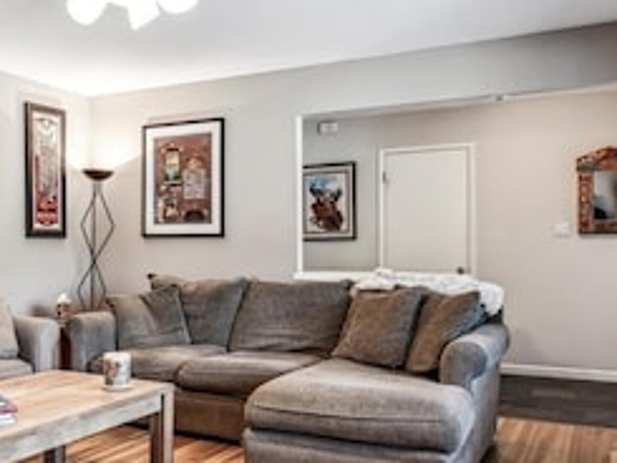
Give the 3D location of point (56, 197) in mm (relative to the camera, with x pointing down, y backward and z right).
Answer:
(-270, -5412, -2004)

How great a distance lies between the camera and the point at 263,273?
17.2 ft

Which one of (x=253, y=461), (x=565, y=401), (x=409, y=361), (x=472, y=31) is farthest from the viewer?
(x=565, y=401)

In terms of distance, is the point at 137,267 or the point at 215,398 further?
the point at 137,267

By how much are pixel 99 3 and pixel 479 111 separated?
4.37 m

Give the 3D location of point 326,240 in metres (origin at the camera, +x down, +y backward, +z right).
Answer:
(0.09, -7.10, 0.12)

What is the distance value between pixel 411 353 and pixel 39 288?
2.99 meters

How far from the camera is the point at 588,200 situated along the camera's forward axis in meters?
6.21

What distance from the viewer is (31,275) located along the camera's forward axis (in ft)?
17.0

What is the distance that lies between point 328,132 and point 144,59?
2610 mm

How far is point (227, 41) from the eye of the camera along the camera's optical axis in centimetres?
452

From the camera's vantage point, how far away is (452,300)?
12.4 ft

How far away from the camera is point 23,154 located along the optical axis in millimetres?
5106

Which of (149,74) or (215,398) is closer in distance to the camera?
(215,398)

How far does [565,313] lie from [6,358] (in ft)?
14.7

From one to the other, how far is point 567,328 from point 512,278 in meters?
0.58

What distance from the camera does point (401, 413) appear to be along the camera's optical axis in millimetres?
2936

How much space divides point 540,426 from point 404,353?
49.2 inches

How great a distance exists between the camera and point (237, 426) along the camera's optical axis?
392 centimetres

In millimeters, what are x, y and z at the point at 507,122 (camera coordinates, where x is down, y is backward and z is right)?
(-912, -6489, 1608)

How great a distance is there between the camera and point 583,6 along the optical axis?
13.7ft

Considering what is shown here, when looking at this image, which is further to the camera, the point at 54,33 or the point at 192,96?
the point at 192,96

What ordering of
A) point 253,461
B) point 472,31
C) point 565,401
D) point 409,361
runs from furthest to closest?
point 565,401, point 472,31, point 409,361, point 253,461
